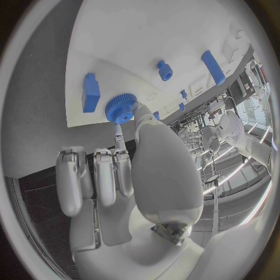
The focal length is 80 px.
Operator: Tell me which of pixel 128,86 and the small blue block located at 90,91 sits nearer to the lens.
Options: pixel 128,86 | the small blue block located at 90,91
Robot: the small blue block located at 90,91
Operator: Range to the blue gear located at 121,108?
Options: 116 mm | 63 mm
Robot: 116 mm
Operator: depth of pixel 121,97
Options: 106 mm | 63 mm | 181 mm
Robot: 106 mm
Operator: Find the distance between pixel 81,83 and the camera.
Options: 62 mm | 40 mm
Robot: 62 mm
